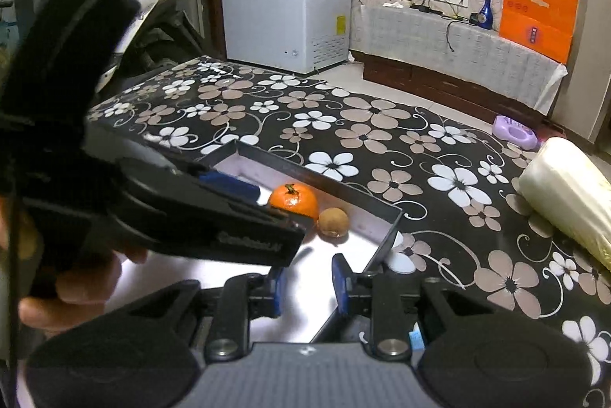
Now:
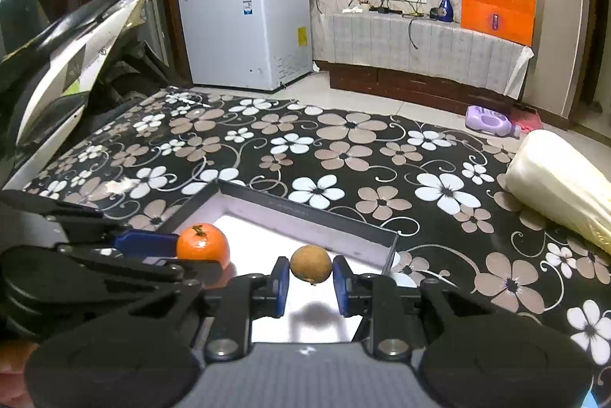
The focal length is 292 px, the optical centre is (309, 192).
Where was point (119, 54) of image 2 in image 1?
[155, 21]
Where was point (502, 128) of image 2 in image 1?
[527, 142]
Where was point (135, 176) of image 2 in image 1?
[158, 133]
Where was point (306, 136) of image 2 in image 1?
[330, 115]
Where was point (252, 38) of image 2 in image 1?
[290, 20]
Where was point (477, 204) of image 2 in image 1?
[488, 202]
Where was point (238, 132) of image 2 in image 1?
[264, 104]
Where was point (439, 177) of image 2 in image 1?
[454, 170]
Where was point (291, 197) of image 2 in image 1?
[305, 167]
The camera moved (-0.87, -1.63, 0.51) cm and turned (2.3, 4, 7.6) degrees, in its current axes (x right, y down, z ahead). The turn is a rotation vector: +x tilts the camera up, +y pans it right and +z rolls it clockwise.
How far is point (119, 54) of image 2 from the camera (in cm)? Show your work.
In image 1: (155, 21)
Lens distortion: too large to triangulate
Estimated depth ≈ 91.7 cm
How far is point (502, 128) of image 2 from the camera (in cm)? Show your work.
In image 1: (527, 142)
Lens distortion: too large to triangulate
Estimated depth ≈ 123.8 cm
